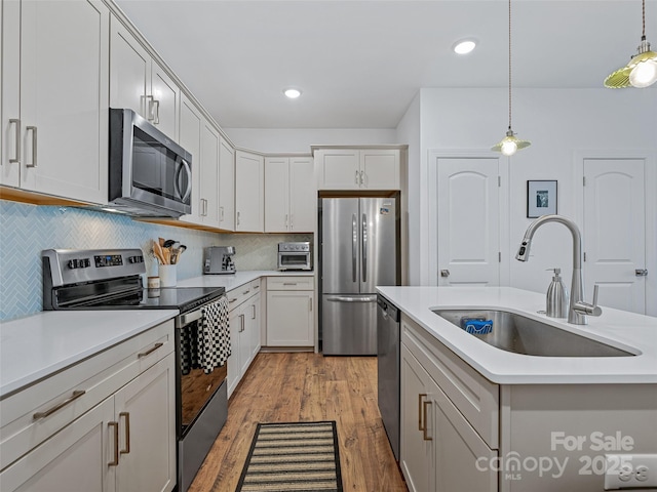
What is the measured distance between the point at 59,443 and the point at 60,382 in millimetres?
158

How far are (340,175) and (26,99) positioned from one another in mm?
3130

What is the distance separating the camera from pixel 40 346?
41.5 inches

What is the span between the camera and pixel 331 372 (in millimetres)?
3443

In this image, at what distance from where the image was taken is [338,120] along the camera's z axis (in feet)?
13.9

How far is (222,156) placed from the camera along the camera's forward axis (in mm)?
3594

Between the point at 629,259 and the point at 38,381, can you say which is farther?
the point at 629,259

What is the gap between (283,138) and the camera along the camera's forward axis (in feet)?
14.9

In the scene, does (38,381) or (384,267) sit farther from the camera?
(384,267)

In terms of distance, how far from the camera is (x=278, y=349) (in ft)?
13.5

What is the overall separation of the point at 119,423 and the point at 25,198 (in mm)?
984

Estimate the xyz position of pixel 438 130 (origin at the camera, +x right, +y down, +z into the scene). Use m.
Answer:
(1.06, -1.11, 3.43)

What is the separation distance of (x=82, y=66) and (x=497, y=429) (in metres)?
1.95

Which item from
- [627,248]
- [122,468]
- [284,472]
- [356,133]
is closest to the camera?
[122,468]

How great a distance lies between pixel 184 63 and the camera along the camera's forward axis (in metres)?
2.89

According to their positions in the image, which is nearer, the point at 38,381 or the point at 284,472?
the point at 38,381

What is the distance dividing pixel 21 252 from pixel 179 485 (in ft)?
4.12

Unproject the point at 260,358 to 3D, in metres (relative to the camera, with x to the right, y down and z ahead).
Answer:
(-0.75, 1.23, 3.92)

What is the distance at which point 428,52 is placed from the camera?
9.13ft

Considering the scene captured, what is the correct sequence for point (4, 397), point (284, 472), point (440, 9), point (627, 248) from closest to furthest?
1. point (4, 397)
2. point (284, 472)
3. point (440, 9)
4. point (627, 248)

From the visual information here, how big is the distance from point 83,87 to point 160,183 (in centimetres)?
65

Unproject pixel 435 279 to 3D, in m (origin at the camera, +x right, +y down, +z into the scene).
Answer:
(1.03, 0.32, 3.44)

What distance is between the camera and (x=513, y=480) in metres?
0.83
